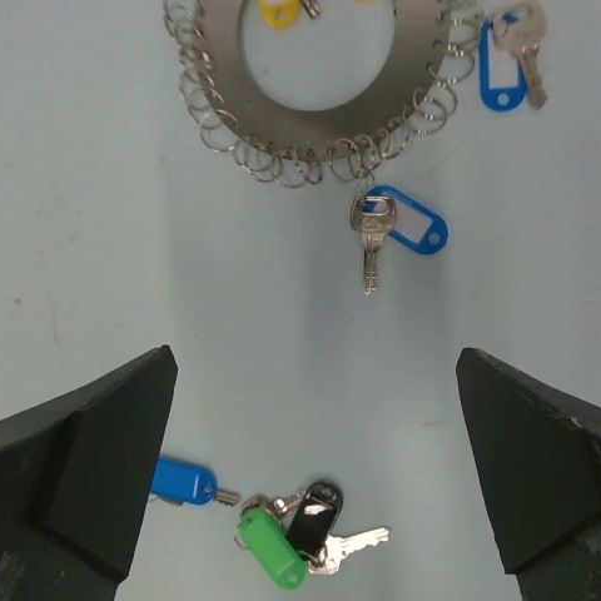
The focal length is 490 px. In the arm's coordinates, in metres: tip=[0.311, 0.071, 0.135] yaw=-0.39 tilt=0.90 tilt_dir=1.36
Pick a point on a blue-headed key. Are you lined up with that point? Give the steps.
Blue-headed key: pixel (179, 481)
Where the gripper would land if lowered straight down: (369, 332)
Offset right in the picture ≈ -0.112 m
Offset up in the picture ≈ -0.089 m
Picture right, in the arm's axes = (cos(yaw), sin(yaw)) = (cos(-0.39), sin(-0.39)) = (0.925, -0.380)
Picture up, in the arm's axes = (-sin(yaw), cos(yaw)) = (0.380, 0.925)
Move = offset right * picture right + offset up * picture up = -0.112 * (0.925, -0.380) + (-0.089) * (0.380, 0.925) = (-0.137, -0.040) m
New position = tip + move = (0.311, 0.071) + (-0.137, -0.040) = (0.174, 0.031) m
Length of the move = sqrt((-0.137)^2 + (-0.040)^2) = 0.143 m
Lined up (within 0.02 m)? 0.143 >= 0.02, so no
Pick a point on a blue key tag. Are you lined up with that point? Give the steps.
Blue key tag: pixel (421, 231)
Where the gripper would land if lowered straight down: (369, 332)
Offset right in the picture ≈ 0.028 m
Offset up in the picture ≈ 0.055 m
Picture right, in the arm's axes = (cos(yaw), sin(yaw)) = (cos(-0.39), sin(-0.39)) = (0.925, -0.380)
Picture up, in the arm's axes = (-sin(yaw), cos(yaw)) = (0.380, 0.925)
Move = offset right * picture right + offset up * picture up = 0.028 * (0.925, -0.380) + 0.055 * (0.380, 0.925) = (0.047, 0.040) m
New position = tip + move = (0.311, 0.071) + (0.047, 0.040) = (0.358, 0.111) m
Length of the move = sqrt(0.047^2 + 0.040^2) = 0.062 m
Lined up (within 0.02 m)? 0.062 >= 0.02, so no
